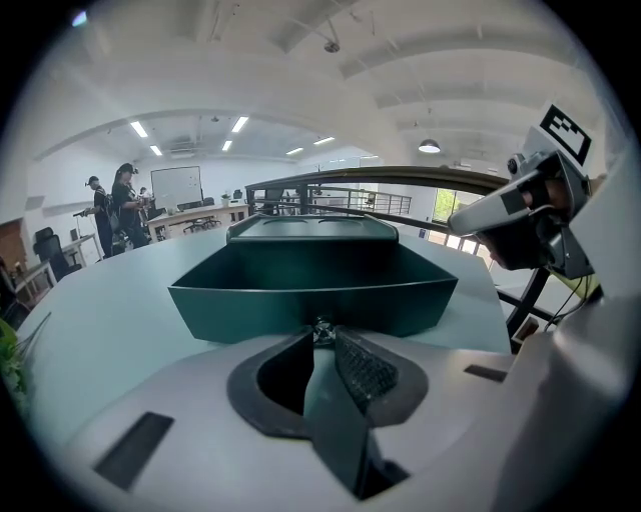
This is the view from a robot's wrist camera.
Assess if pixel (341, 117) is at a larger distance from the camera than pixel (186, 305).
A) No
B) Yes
B
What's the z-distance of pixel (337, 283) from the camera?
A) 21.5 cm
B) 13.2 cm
A
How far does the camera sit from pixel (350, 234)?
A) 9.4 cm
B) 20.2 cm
B
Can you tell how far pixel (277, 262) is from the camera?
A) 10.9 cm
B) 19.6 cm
B
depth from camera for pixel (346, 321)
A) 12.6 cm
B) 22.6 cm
A
